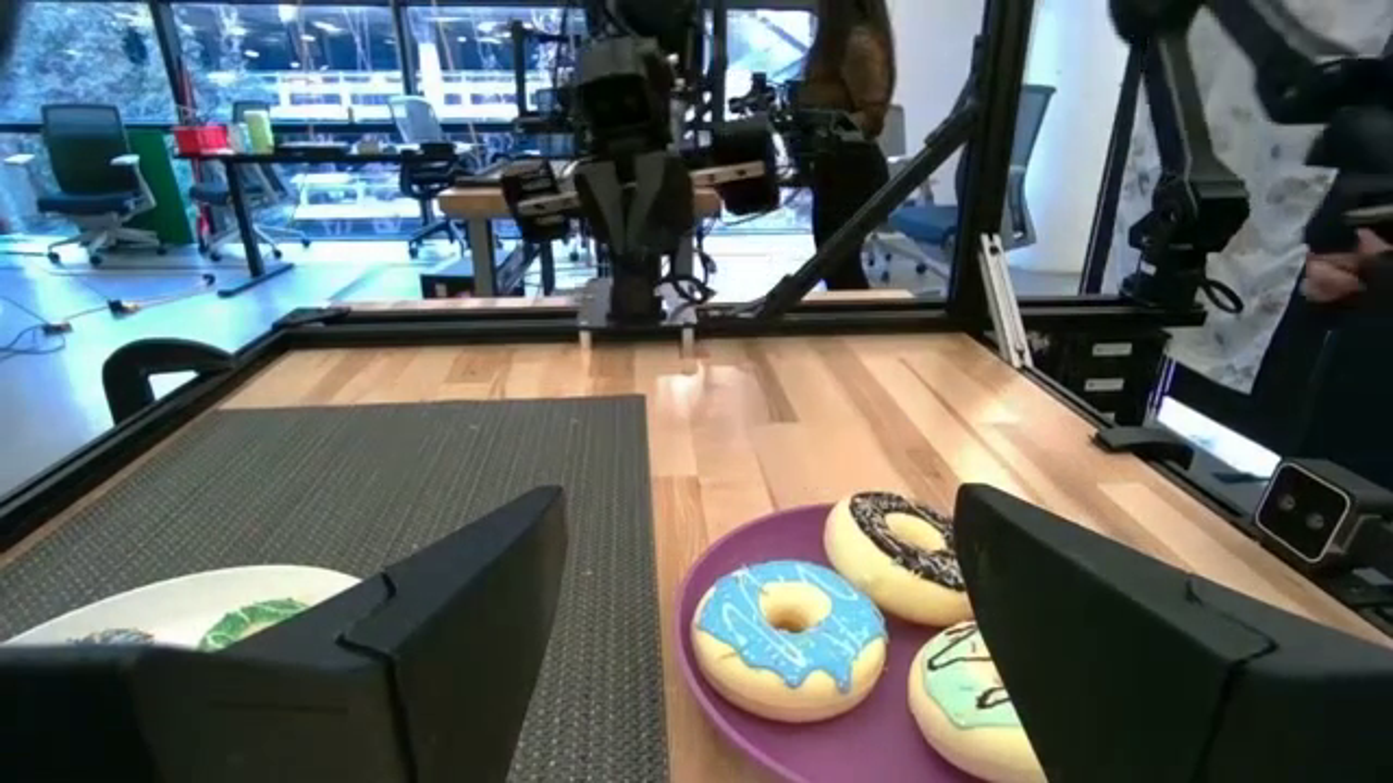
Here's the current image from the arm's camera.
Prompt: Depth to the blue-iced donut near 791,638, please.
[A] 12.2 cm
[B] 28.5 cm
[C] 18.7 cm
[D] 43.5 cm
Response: [B] 28.5 cm

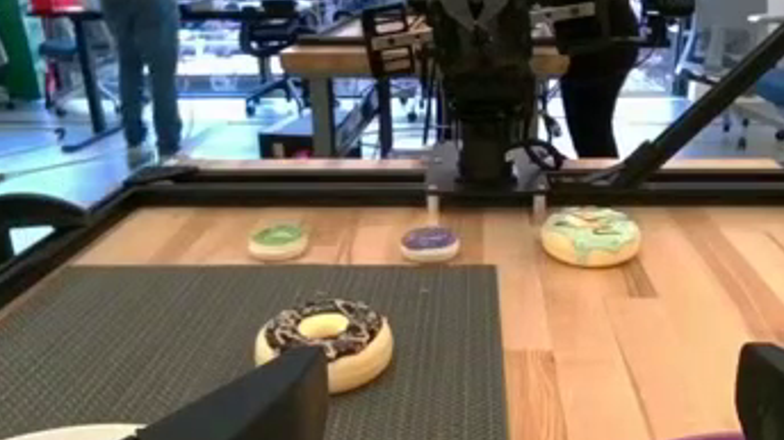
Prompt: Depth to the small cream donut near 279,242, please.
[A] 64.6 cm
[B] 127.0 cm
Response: [A] 64.6 cm

